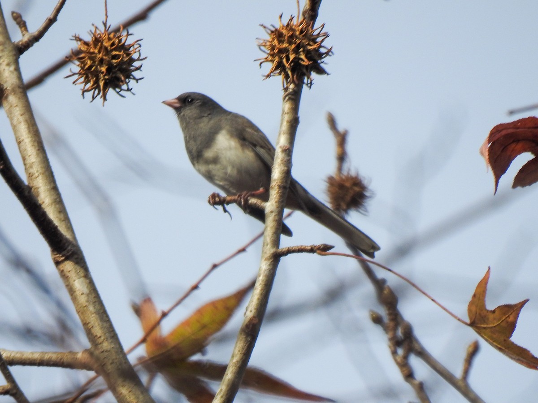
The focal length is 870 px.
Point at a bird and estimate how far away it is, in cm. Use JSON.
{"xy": [248, 163], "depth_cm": 47.0}
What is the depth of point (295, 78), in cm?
28.9
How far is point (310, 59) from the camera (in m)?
0.291
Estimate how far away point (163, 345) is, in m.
0.276
